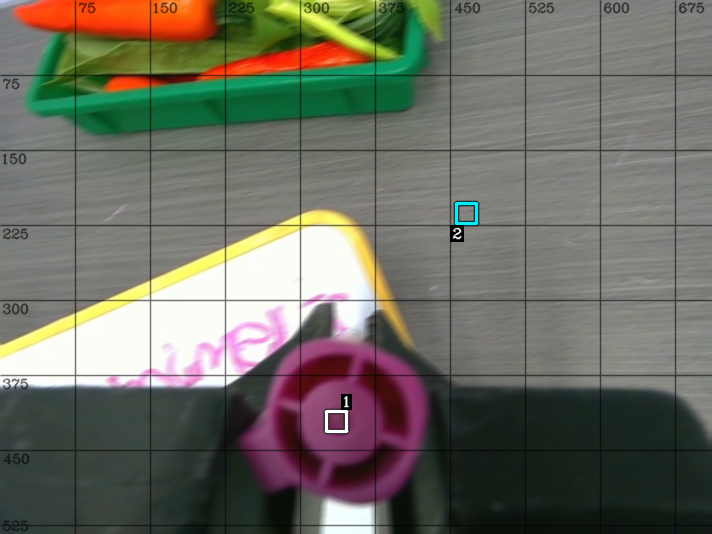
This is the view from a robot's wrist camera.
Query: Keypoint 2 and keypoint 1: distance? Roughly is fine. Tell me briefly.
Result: Close to 283 mm.
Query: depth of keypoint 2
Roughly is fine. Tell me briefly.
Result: It's roughly 317 mm from the lens.
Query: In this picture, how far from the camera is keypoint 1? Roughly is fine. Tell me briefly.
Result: The camera is 52 mm from keypoint 1.
